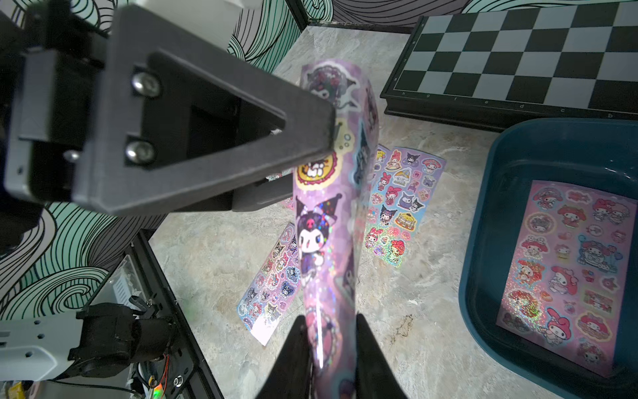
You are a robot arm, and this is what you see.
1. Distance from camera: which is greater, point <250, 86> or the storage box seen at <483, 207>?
the storage box seen at <483, 207>
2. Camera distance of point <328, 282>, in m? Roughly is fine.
0.07m
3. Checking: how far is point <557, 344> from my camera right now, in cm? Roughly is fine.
23cm
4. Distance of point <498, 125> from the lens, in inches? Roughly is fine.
13in
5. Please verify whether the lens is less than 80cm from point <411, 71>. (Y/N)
Y
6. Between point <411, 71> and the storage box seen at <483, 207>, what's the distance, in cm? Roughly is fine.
23cm
